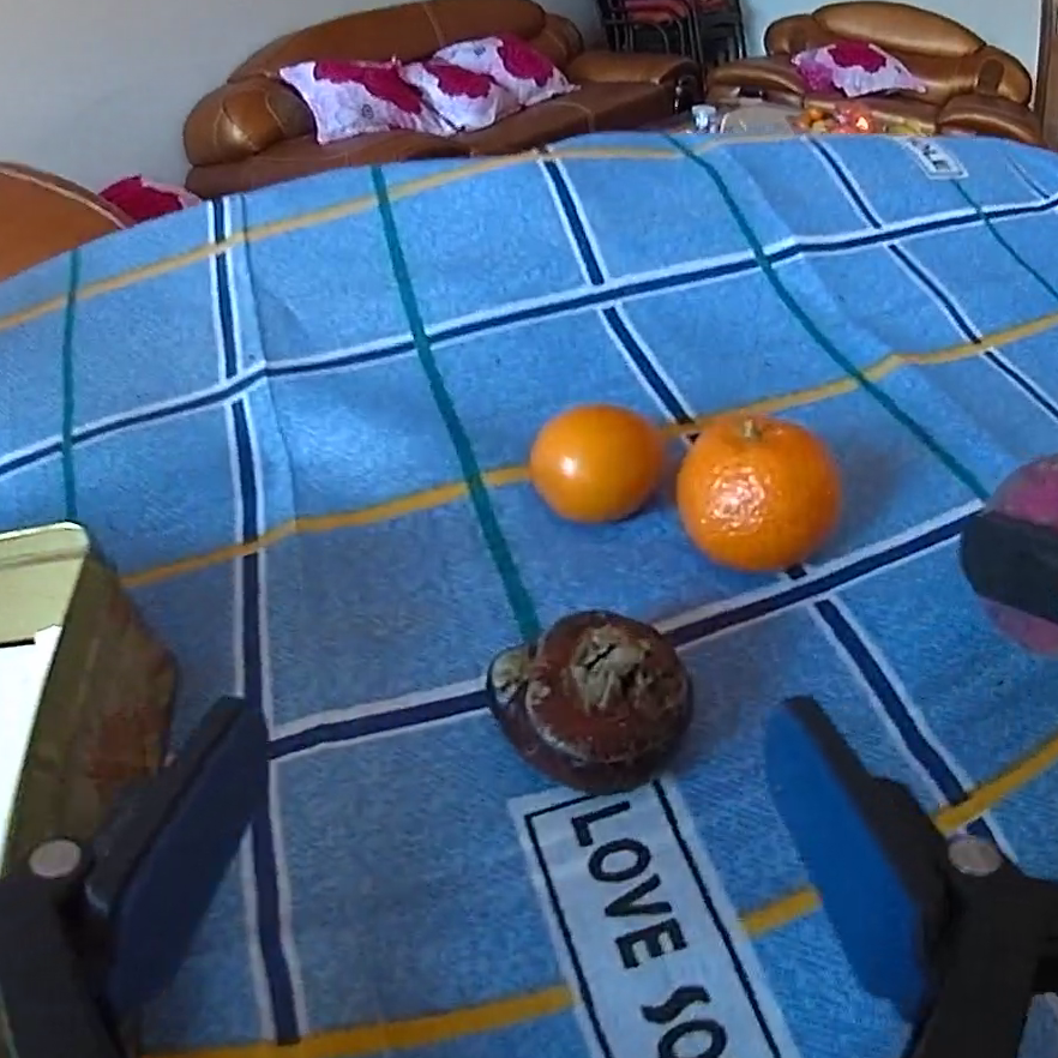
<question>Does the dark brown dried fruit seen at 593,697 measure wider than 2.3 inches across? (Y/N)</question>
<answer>N</answer>
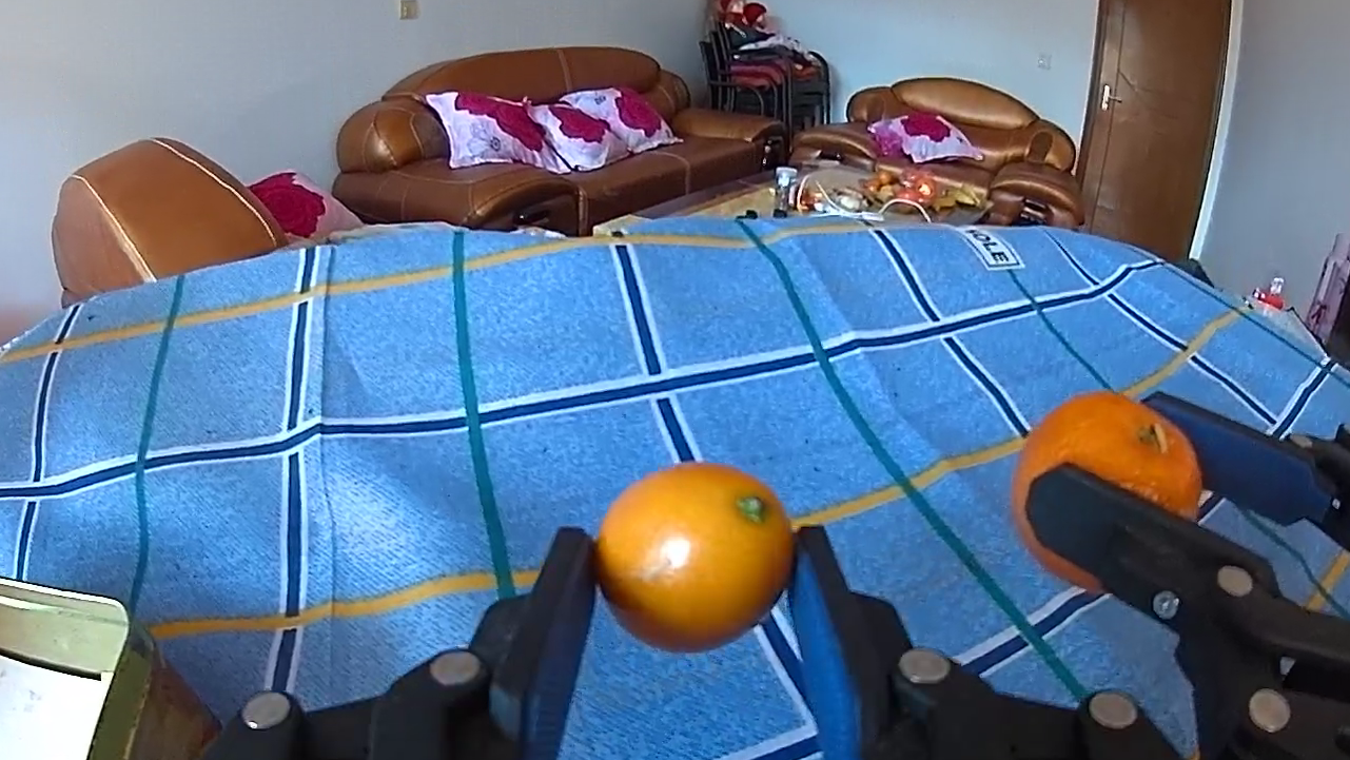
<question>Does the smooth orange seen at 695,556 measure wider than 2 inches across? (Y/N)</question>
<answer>N</answer>
